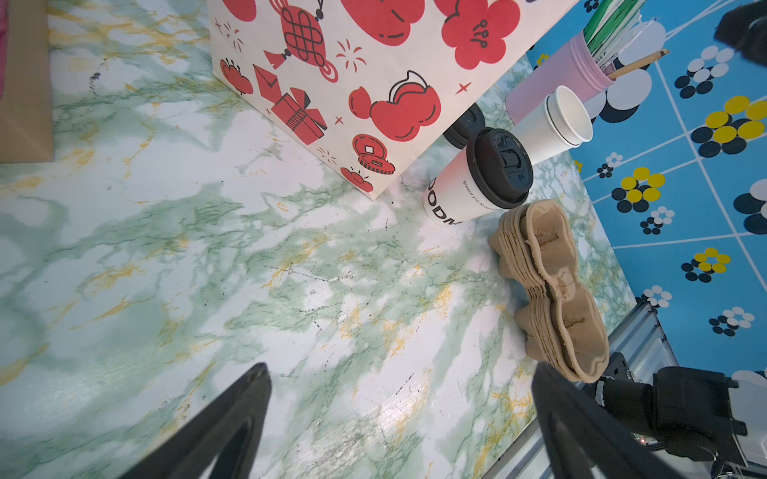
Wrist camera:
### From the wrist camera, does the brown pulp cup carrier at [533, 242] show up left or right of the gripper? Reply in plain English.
The brown pulp cup carrier at [533, 242] lies to the gripper's right.

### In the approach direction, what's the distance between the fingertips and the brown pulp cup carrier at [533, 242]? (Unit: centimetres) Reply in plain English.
For the fingertips to be even with the brown pulp cup carrier at [533, 242], the arm must advance 21.7 centimetres.

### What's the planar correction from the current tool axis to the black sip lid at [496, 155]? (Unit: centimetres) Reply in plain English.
The in-plane displacement from the gripper axis to the black sip lid at [496, 155] amounts to 9.9 centimetres right and 2.3 centimetres up.

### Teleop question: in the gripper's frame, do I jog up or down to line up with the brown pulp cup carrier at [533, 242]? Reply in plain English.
In the gripper frame, pointing straight at the brown pulp cup carrier at [533, 242] requires the gripper to move down.

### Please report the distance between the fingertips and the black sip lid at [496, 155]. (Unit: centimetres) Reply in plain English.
Distance from the claw tips to the black sip lid at [496, 155] is estimated at 22.7 centimetres.

